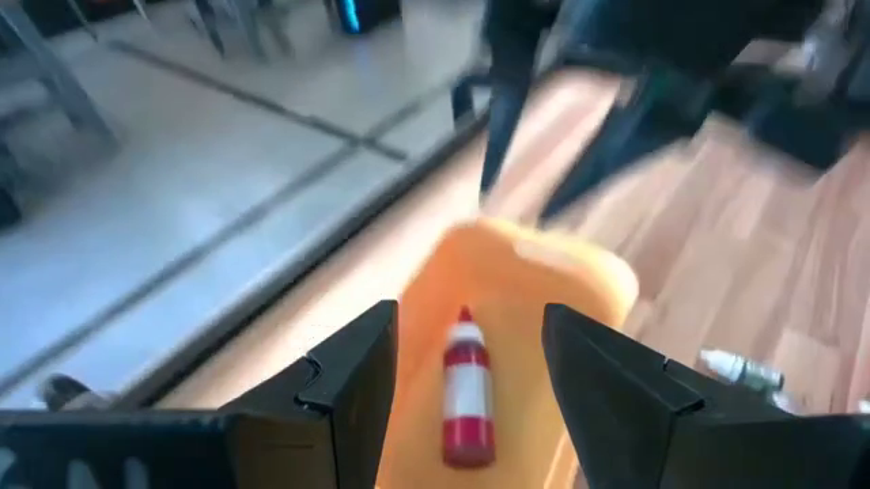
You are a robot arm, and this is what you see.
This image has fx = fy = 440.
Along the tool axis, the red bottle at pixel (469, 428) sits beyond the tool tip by 0.12 m.
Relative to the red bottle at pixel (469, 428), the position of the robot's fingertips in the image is higher.
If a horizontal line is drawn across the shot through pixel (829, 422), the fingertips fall above it.
